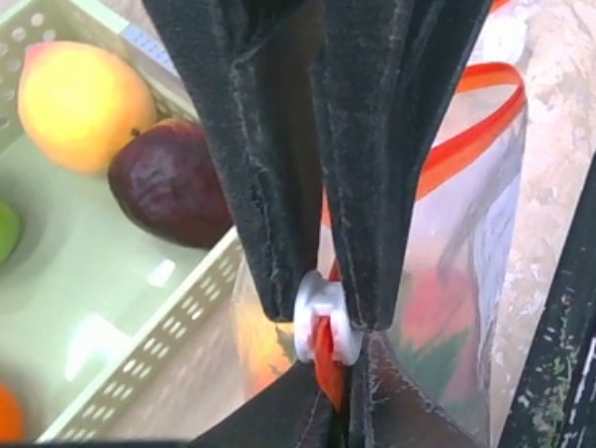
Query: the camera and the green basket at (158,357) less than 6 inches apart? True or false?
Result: false
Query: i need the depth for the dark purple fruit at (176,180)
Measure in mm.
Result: 375 millimeters
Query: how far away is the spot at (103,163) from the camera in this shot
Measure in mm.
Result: 411 millimeters
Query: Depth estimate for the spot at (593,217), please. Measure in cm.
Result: 42 centimeters
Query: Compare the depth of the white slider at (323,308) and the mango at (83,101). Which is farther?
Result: the mango
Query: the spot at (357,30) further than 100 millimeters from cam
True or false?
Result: false
